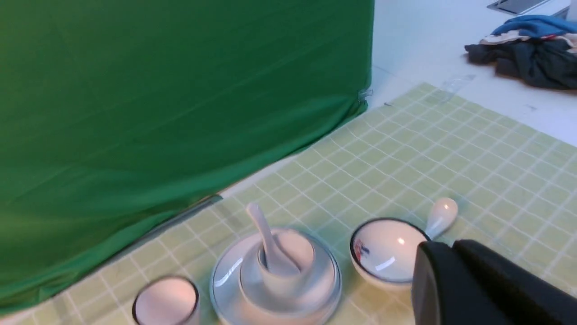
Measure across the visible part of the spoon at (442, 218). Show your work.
True size ≈ 3.8 cm
Edges: (430, 212), (451, 224)
Size in pixels = √((451 - 430)² + (224 - 212)²) = 24 px
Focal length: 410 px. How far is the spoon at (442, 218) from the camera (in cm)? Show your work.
Distance = focal length · true size / size in pixels = 410 · 3.8 / 24 = 64.9 cm
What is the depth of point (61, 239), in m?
0.568
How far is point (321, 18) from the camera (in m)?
0.664
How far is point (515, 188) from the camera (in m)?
0.680
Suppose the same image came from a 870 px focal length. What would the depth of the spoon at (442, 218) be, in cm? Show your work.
Distance = focal length · true size / size in pixels = 870 · 3.8 / 24 = 137.8 cm
